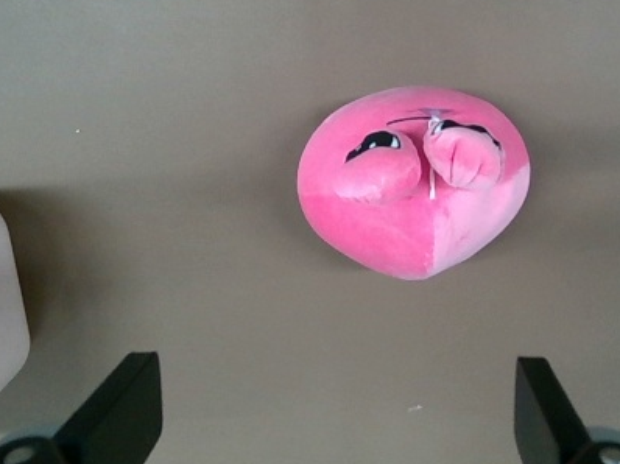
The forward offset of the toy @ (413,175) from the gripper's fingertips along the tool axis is 23 cm.
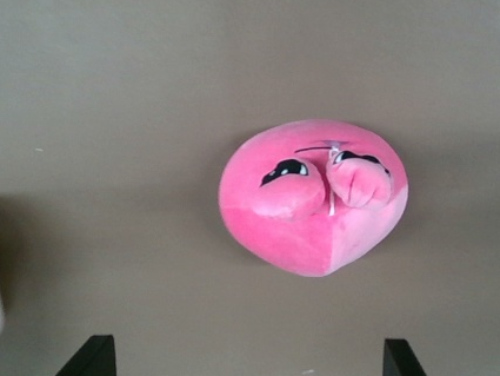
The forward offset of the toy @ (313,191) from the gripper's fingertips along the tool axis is 18 cm.
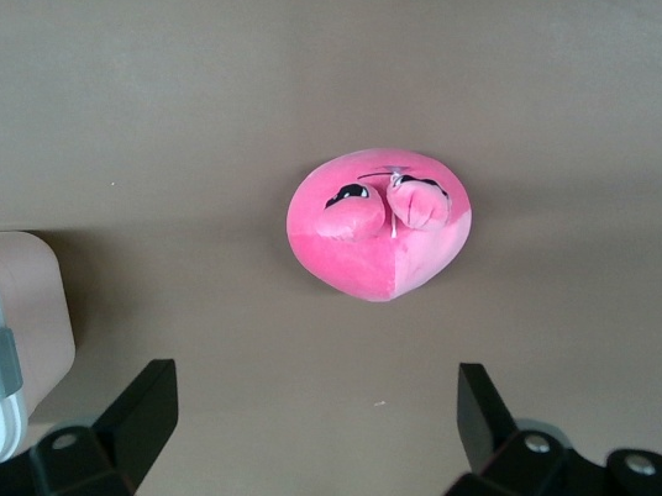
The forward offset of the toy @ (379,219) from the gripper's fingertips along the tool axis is 23 cm.
